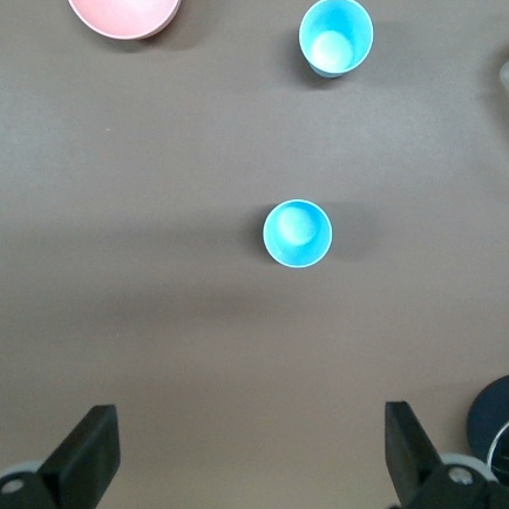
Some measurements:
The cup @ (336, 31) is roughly 8.1 cm across.
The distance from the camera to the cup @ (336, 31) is 52.9 cm.
